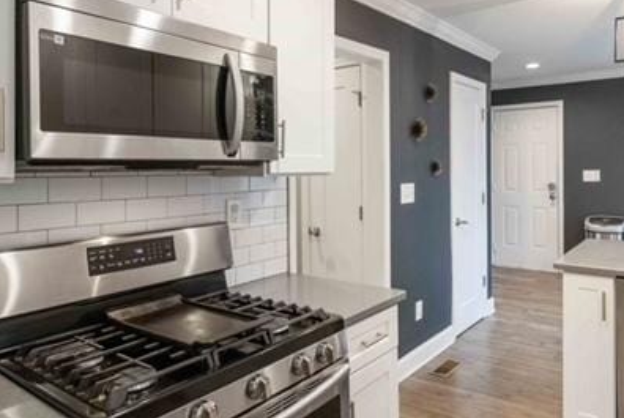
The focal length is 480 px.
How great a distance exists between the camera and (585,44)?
162 inches

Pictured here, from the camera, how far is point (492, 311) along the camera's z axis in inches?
181

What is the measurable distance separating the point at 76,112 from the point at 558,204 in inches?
232

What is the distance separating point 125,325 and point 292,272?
93cm

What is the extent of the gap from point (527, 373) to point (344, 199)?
1726mm

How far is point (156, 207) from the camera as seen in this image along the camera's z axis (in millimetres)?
1826

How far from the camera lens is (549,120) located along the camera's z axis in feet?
19.2

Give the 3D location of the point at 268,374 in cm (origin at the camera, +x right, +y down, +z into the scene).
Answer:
(-11, 45, 137)

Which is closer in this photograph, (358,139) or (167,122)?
(167,122)

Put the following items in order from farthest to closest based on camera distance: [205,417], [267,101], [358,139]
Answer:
[358,139]
[267,101]
[205,417]

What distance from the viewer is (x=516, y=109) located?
610 centimetres

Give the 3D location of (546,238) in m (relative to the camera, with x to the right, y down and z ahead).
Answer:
(3.01, 0.38, 6.02)

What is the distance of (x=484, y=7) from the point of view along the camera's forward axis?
312cm

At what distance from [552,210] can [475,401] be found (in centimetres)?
379

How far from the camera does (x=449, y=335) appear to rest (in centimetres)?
384

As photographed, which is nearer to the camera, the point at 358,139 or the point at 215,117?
the point at 215,117

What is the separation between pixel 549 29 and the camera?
3.63 metres

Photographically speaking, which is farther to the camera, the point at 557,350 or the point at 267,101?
the point at 557,350

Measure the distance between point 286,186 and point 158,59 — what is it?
40.2 inches

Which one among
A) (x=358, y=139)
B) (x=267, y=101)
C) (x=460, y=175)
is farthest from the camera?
(x=460, y=175)

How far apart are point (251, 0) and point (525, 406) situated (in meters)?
2.68

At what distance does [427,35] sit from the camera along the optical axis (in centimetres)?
348

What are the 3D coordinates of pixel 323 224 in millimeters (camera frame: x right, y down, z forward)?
(92, 103, 3406)
